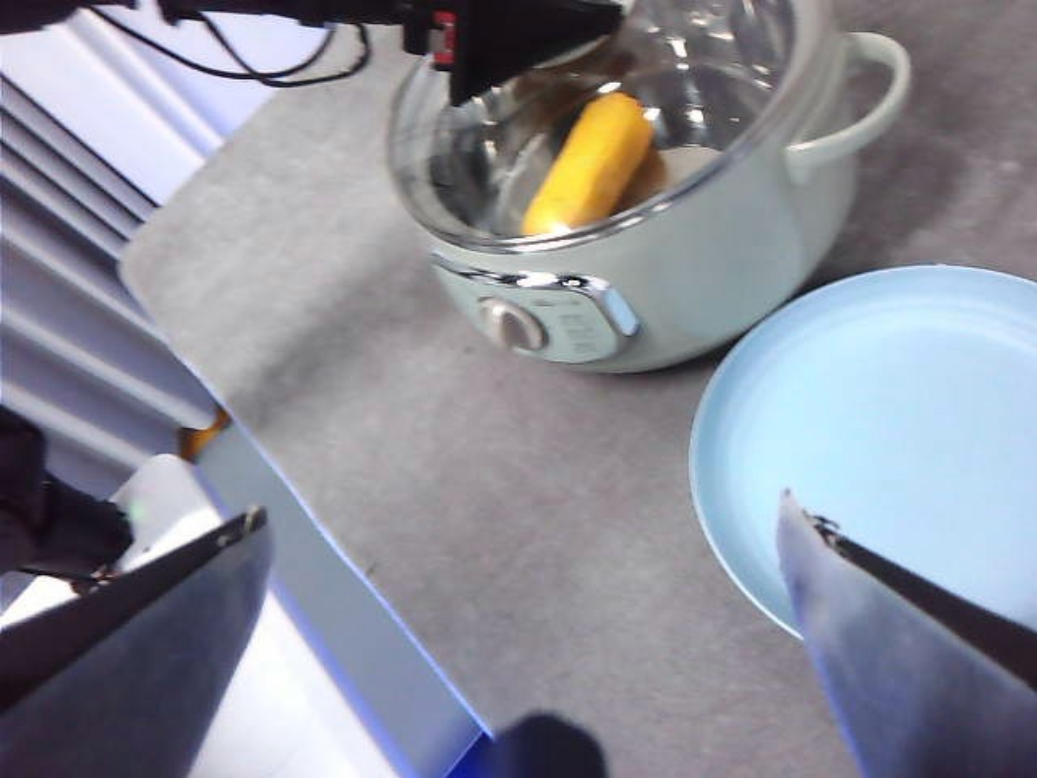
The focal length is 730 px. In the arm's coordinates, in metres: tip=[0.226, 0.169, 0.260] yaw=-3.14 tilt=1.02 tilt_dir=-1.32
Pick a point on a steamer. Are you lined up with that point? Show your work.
Steamer: at (648, 276)
Going straight down, the gripper lands at: (731, 746)
Offset right in the picture ≈ 0.005 m (as if seen from straight overhead; perspective puts the point's pixel left of the landing spot)
Offset up in the picture ≈ 0.184 m
Picture right, in the arm's axes = (cos(yaw), sin(yaw)) = (cos(-3.14), sin(-3.14)) = (-1.000, -0.002)
Picture up, in the arm's axes = (-sin(yaw), cos(yaw)) = (0.002, -1.000)
Move = offset right × picture right + offset up × picture up = 0.005 × (-1.000, -0.002) + 0.184 × (0.002, -1.000) = (-0.005, -0.184) m
New position = tip + move = (0.226, 0.169) + (-0.005, -0.184) = (0.221, -0.015) m
Length of the move = √((-0.005)² + (-0.184)²) = 0.184 m
Lined up (within 0.02 m)? 0.184 ≥ 0.02, so no
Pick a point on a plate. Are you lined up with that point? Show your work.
Plate: at (891, 422)
Going straight down, the gripper lands at: (731, 746)
Offset right in the picture ≈ 0.099 m
Offset up in the picture ≈ 0.137 m
Picture right, in the arm's axes = (cos(yaw), sin(yaw)) = (cos(-3.14), sin(-3.14)) = (-1.000, -0.002)
Picture up, in the arm's axes = (-sin(yaw), cos(yaw)) = (0.002, -1.000)
Move = offset right × picture right + offset up × picture up = 0.099 × (-1.000, -0.002) + 0.137 × (0.002, -1.000) = (-0.099, -0.137) m
New position = tip + move = (0.226, 0.169) + (-0.099, -0.137) = (0.127, 0.032) m
Length of the move = √((-0.099)² + (-0.137)²) = 0.169 m
Lined up (within 0.02 m)? 0.169 ≥ 0.02, so no
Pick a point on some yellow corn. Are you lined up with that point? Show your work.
Yellow corn: at (587, 162)
Going straight down, the gripper lands at: (731, 746)
Offset right in the picture ≈ -0.024 m
Offset up in the picture ≈ 0.288 m
Picture right, in the arm's axes = (cos(yaw), sin(yaw)) = (cos(-3.14), sin(-3.14)) = (-1.000, -0.002)
Picture up, in the arm's axes = (-sin(yaw), cos(yaw)) = (0.002, -1.000)
Move = offset right × picture right + offset up × picture up = -0.024 × (-1.000, -0.002) + 0.288 × (0.002, -1.000) = (0.025, -0.288) m
New position = tip + move = (0.226, 0.169) + (0.025, -0.288) = (0.251, -0.119) m
Length of the move = √(0.025² + (-0.288)²) = 0.289 m
Lined up (within 0.02 m)? 0.289 ≥ 0.02, so no
